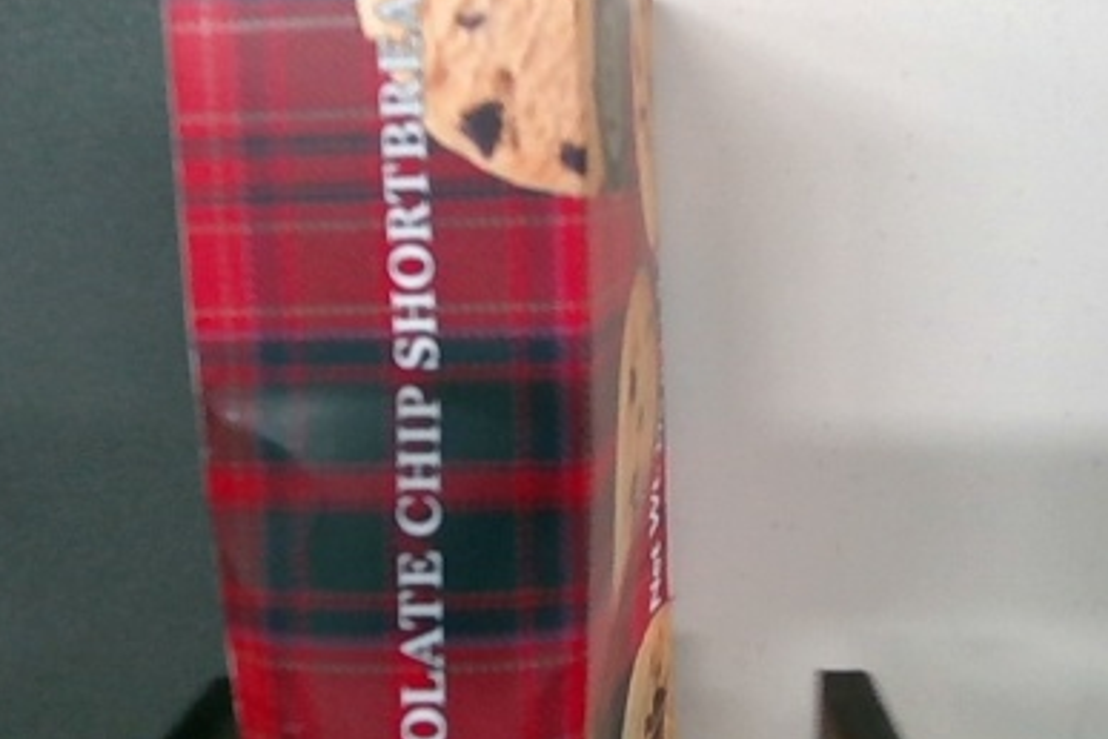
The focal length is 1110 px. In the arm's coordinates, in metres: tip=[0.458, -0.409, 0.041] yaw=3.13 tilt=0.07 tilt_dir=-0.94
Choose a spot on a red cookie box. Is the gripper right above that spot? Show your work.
Red cookie box: pixel (445, 433)
Going straight down, the gripper lands at: (532, 691)
Offset right in the picture ≈ -0.002 m
Offset up in the picture ≈ 0.049 m
Picture right, in the arm's axes = (cos(yaw), sin(yaw)) = (cos(3.13), sin(3.13)) = (-1.000, 0.012)
Picture up, in the arm's axes = (-sin(yaw), cos(yaw)) = (-0.012, -1.000)
Move = offset right × picture right + offset up × picture up = -0.002 × (-1.000, 0.012) + 0.049 × (-0.012, -1.000) = (0.001, -0.049) m
Target = tip + move = (0.458, -0.409) + (0.001, -0.049) = (0.459, -0.458) m
Distance to move = √(0.001² + (-0.049)²) = 0.049 m
Lined up (within 0.02 m)? 0.049 ≥ 0.02, so no
